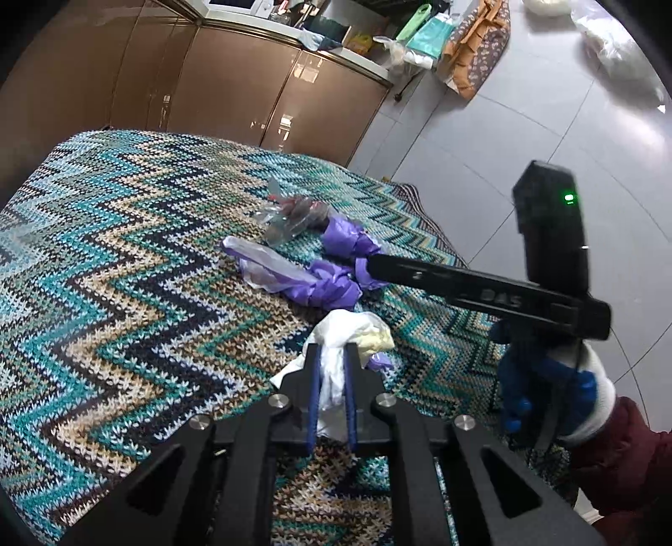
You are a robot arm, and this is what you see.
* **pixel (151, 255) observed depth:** 5.4 in
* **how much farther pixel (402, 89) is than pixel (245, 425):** 31.8 in
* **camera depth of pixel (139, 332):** 4.1 in
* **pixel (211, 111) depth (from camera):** 32.2 in
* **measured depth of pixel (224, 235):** 7.1 in
